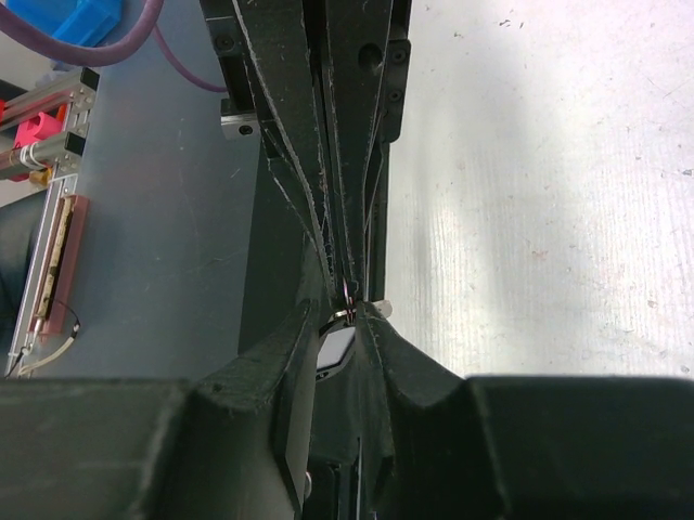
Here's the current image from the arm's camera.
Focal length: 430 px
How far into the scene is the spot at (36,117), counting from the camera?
73.7 centimeters
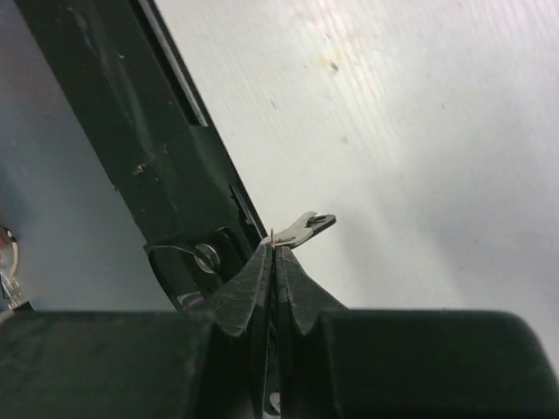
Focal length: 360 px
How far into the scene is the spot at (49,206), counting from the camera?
45.3 centimeters
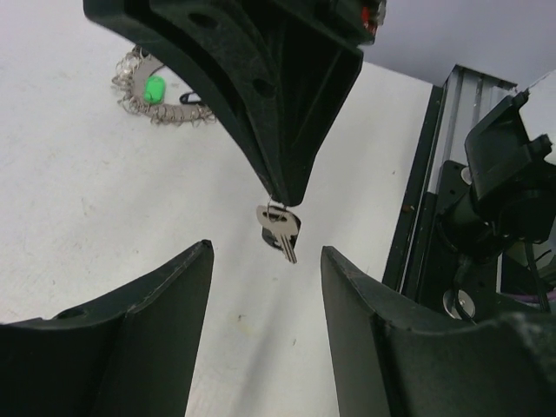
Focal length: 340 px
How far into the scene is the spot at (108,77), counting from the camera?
44.0 centimeters
